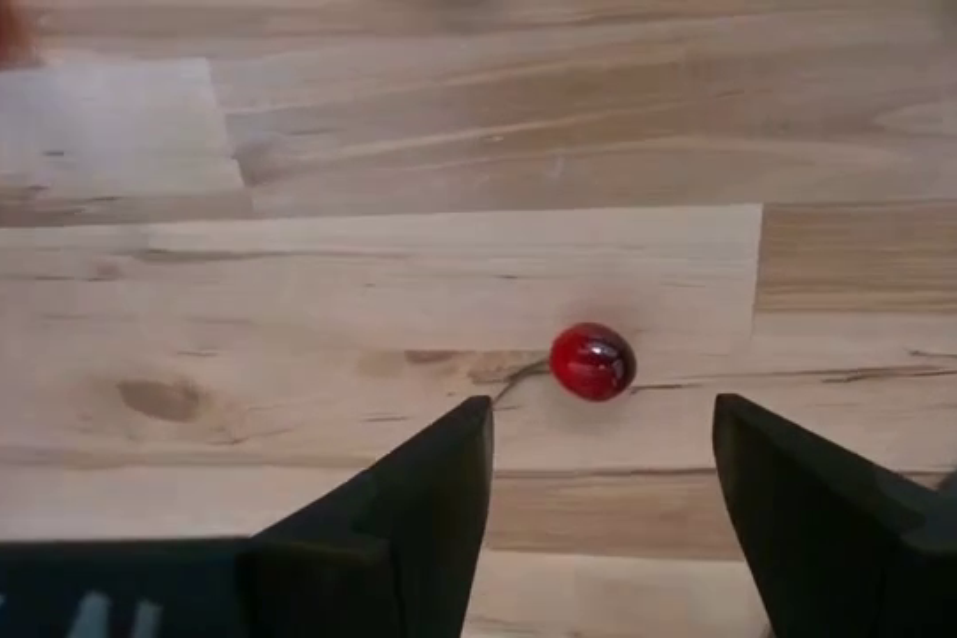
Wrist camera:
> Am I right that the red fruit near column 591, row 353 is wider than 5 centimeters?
no
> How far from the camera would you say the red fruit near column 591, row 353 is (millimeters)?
approx. 158 millimeters
